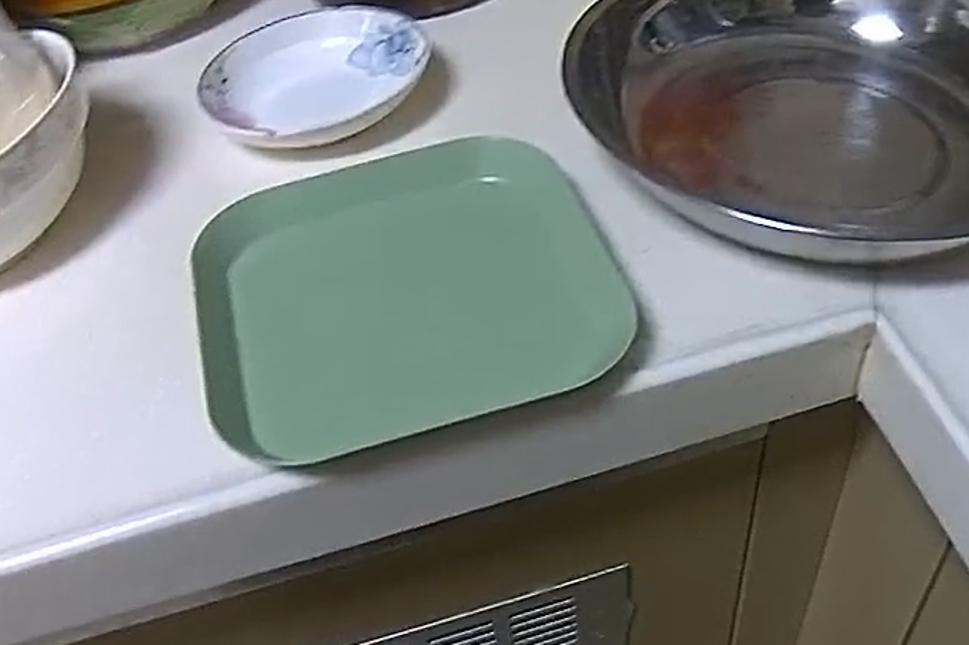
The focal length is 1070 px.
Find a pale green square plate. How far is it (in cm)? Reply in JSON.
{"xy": [415, 291], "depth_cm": 37.4}
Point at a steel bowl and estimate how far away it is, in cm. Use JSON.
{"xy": [811, 104], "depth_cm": 44.4}
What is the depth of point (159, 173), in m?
0.424
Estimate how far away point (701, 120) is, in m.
0.433
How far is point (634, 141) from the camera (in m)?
0.404
